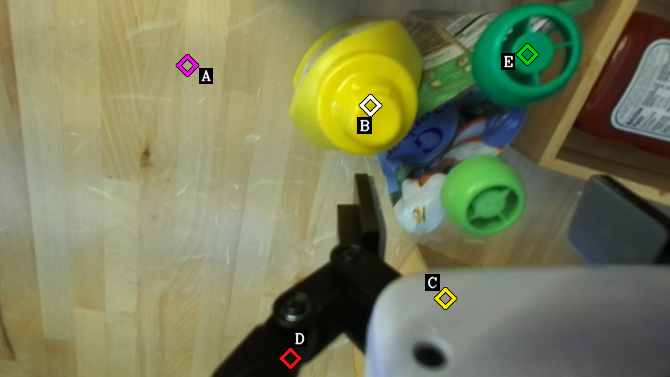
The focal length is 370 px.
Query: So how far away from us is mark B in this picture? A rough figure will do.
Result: Estimated at 12 centimeters.
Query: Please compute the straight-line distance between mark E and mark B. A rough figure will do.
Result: Somewhere around 5 centimeters.
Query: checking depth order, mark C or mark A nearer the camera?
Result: Mark C is closer to the camera.
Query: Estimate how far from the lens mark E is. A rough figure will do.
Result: It's roughly 12 centimeters from the lens.
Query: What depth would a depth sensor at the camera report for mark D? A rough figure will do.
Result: Roughly 9 centimeters from the viewpoint.
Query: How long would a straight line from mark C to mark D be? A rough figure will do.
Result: 4 centimeters or so.
